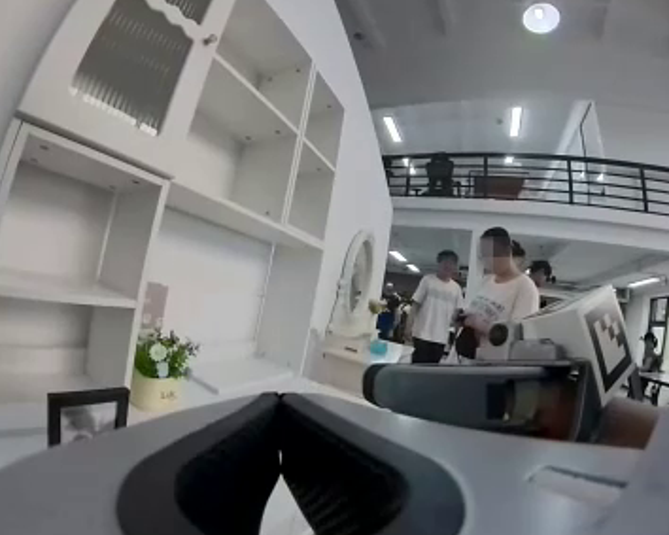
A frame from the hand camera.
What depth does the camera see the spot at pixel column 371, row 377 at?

Approx. 15.1 centimeters

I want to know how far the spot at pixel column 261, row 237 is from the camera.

Approx. 107.3 centimeters

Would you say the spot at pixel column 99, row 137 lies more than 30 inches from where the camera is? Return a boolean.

False

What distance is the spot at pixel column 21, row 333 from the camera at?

Approx. 39.9 centimeters

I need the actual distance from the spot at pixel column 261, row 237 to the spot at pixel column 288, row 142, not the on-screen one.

Approx. 37.6 centimeters

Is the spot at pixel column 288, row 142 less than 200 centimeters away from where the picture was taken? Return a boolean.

True

